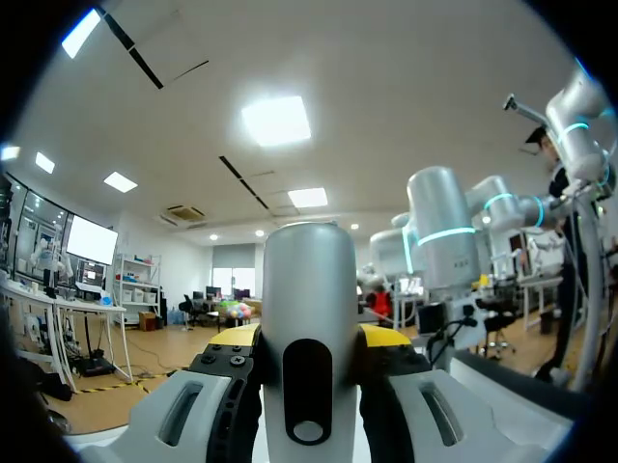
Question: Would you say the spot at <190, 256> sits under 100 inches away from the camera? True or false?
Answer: False.

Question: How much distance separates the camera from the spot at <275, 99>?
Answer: 158.1 centimeters.

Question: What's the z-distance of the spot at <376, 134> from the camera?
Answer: 208.1 centimeters.

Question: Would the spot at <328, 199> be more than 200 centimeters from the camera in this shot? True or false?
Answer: True.

